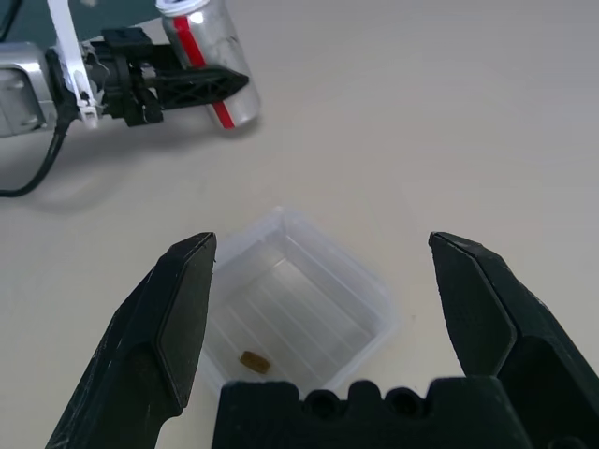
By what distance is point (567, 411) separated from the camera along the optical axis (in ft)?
0.219

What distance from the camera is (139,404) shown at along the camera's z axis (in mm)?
75

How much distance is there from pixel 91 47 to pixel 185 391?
0.294 metres

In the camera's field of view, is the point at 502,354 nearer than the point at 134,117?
Yes

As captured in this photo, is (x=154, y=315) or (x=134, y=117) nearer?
(x=154, y=315)

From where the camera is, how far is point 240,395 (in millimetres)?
62

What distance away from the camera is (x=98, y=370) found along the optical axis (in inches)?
2.76

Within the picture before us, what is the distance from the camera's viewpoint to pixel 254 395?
0.203ft

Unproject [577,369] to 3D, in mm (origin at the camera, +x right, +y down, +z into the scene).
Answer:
(53, 27, 68)

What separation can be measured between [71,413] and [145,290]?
0.031 m

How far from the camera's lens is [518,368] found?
3.06 inches

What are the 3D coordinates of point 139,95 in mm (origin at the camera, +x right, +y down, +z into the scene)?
(-126, -105, 298)

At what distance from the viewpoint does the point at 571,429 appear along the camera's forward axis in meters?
0.066

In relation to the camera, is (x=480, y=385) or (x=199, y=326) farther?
(x=199, y=326)

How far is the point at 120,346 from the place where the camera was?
2.94 inches

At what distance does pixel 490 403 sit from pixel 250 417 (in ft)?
0.128
